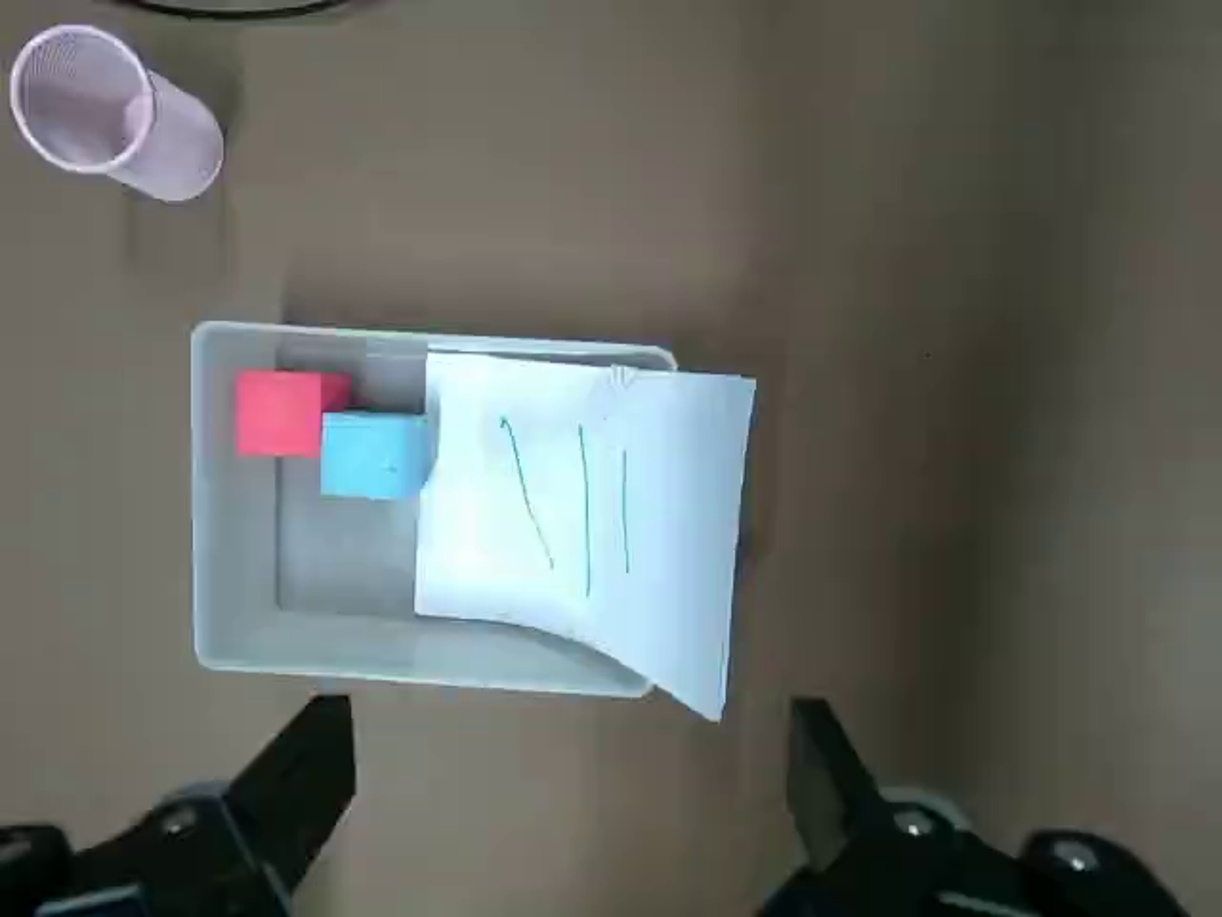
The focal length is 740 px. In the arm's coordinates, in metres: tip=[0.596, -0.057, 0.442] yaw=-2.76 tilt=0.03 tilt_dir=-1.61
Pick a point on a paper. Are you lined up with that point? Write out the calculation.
Paper: at (583, 491)
Where the gripper would land: (605, 487)
Offset right in the picture ≈ -0.018 m
Offset up in the picture ≈ -0.011 m
Picture right, in the arm's axes = (cos(yaw), sin(yaw)) = (cos(-2.76), sin(-2.76)) = (-0.928, -0.372)
Picture up, in the arm's axes = (-sin(yaw), cos(yaw)) = (0.372, -0.928)
Move = offset right * picture right + offset up * picture up = -0.018 * (-0.928, -0.372) + (-0.011) * (0.372, -0.928) = (0.013, 0.017) m
Goal = tip + move = (0.596, -0.057) + (0.013, 0.017) = (0.609, -0.040) m
Distance to move = sqrt(0.013^2 + 0.017^2) = 0.021 m
Lined up (within 0.02 m)? 0.021 >= 0.02, so no
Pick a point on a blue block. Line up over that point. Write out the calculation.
Blue block: at (375, 453)
Where the gripper would land: (605, 487)
Offset right in the picture ≈ -0.167 m
Offset up in the picture ≈ 0.024 m
Picture right, in the arm's axes = (cos(yaw), sin(yaw)) = (cos(-2.76), sin(-2.76)) = (-0.928, -0.372)
Picture up, in the arm's axes = (-sin(yaw), cos(yaw)) = (0.372, -0.928)
Move = offset right * picture right + offset up * picture up = -0.167 * (-0.928, -0.372) + 0.024 * (0.372, -0.928) = (0.164, 0.040) m
Goal = tip + move = (0.596, -0.057) + (0.164, 0.040) = (0.760, -0.017) m
Distance to move = sqrt(0.164^2 + 0.040^2) = 0.169 m
Already lined up (within 0.02 m)? 0.169 >= 0.02, so no
